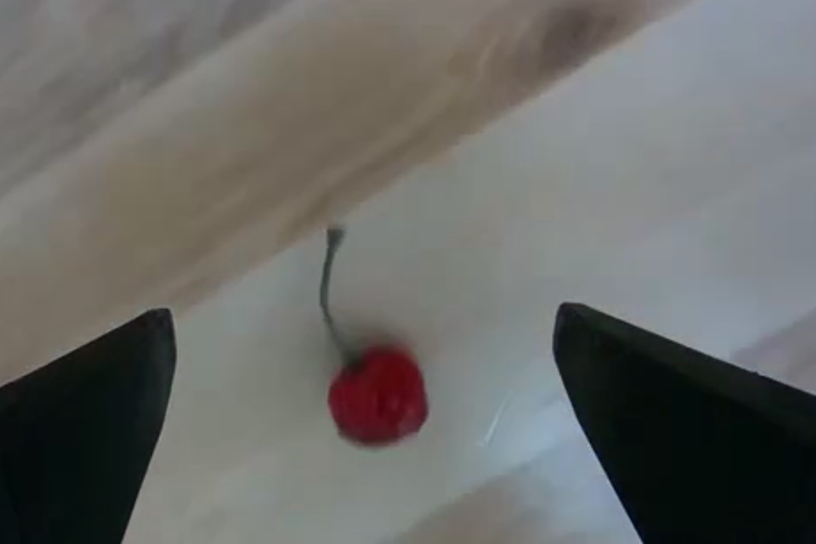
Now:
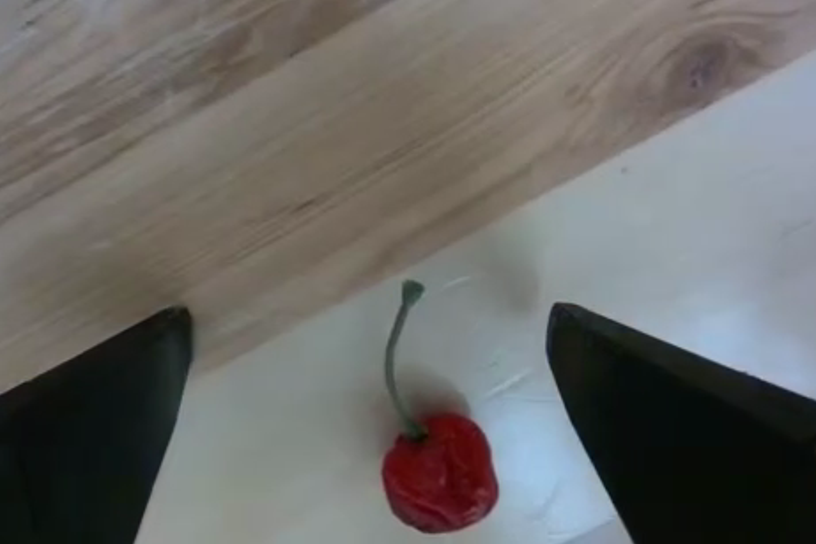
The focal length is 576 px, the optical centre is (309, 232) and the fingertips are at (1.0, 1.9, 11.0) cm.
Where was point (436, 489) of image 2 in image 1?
[372, 409]
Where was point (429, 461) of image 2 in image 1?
[365, 386]
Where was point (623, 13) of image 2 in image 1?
out of view
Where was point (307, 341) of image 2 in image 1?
[254, 286]
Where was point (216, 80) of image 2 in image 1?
[162, 66]
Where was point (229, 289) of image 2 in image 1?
[187, 246]
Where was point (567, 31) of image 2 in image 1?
[447, 10]
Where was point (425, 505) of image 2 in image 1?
[366, 425]
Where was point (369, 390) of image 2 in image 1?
[311, 327]
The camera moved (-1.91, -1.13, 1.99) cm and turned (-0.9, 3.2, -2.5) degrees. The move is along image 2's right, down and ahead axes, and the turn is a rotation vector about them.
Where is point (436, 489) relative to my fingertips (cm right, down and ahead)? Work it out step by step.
Match in image 1: (372, 409)
Lens distortion: small
With the camera's turn undone = (372, 409) rotated by (0.9, -3.2, 2.5) degrees = (332, 400)
Shift in x = 332 − 436 = -104 px
Pixels from centre = 332 − 309 = 23 px
Depth = (focal length × move right − pixels from centre × move ahead) / shift = (576 × (-1.91) − 23 × 1.99) / (-104) = (-1100.16 − 45.77) / (-104) = -1145.93 / (-104) = 11.0 cm
Right of the camera = (x − centre x) × depth / focal length = (436 − 309) × 11.0 / 576 = 2.4 cm
Down from the camera = (y − centre y) × depth / focal length = (489 − 232) × 11.0 / 576 = 4.9 cm
From the fingertips = (right, down, depth) − fingertips = (2.4, 4.9, 11.0) − (1.0, 1.9, 11.0) = (1.4, 3.0, 0.0) cm
Between the fingers? no
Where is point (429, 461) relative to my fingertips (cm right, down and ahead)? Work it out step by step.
Match in image 1: (365, 386)
Lens distortion: small
With the camera's turn undone = (365, 386) rotated by (0.9, -3.2, 2.5) degrees = (326, 377)
Shift in x = 326 − 429 = -103 px
Pixels from centre = 326 − 309 = 17 px
Depth = (focal length × move right − pixels from centre × move ahead) / shift = (576 × (-1.91) − 17 × 1.99) / (-103) = (-1100.16 − 33.83) / (-103) = -1133.99 / (-103) = 11.0 cm
Right of the camera = (x − centre x) × depth / focal length = (429 − 309) × 11.0 / 576 = 2.3 cm
Down from the camera = (y − centre y) × depth / focal length = (461 − 232) × 11.0 / 576 = 4.4 cm
From the fingertips = (right, down, depth) − fingertips = (2.3, 4.4, 11.0) − (1.0, 1.9, 11.0) = (1.3, 2.5, 0.0) cm
Between the fingers? no
